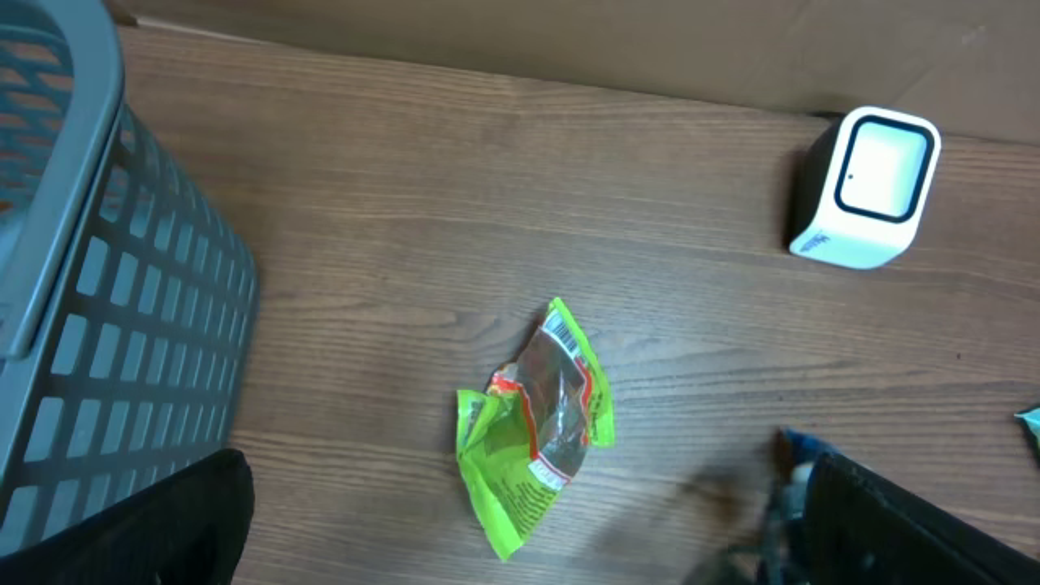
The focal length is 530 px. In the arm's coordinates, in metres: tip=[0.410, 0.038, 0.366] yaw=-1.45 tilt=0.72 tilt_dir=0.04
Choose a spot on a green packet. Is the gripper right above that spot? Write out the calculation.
Green packet: pixel (532, 421)
Where the gripper would land: (489, 446)
Offset right in the picture ≈ 0.032 m
Offset up in the picture ≈ 0.019 m
Picture right, in the arm's axes = (cos(yaw), sin(yaw)) = (cos(-1.45), sin(-1.45)) = (0.121, -0.993)
Picture up, in the arm's axes = (-sin(yaw), cos(yaw)) = (0.993, 0.121)
Move = offset right * picture right + offset up * picture up = 0.032 * (0.121, -0.993) + 0.019 * (0.993, 0.121) = (0.023, -0.029) m
New position = tip + move = (0.410, 0.038) + (0.023, -0.029) = (0.433, 0.009) m
Length of the move = sqrt(0.023^2 + (-0.029)^2) = 0.037 m
Lined up (within 0.02 m)? 0.037 >= 0.02, so no
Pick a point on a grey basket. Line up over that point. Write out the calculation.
Grey basket: pixel (127, 268)
Where the gripper would land: (489, 446)
Offset right in the picture ≈ -0.195 m
Offset up in the picture ≈ 0.089 m
Picture right, in the arm's axes = (cos(yaw), sin(yaw)) = (cos(-1.45), sin(-1.45)) = (0.121, -0.993)
Picture up, in the arm's axes = (-sin(yaw), cos(yaw)) = (0.993, 0.121)
Move = offset right * picture right + offset up * picture up = -0.195 * (0.121, -0.993) + 0.089 * (0.993, 0.121) = (0.065, 0.204) m
New position = tip + move = (0.410, 0.038) + (0.065, 0.204) = (0.475, 0.242) m
Length of the move = sqrt(0.065^2 + 0.204^2) = 0.214 m
Lined up before the move (within 0.02 m)? 0.214 >= 0.02, so no
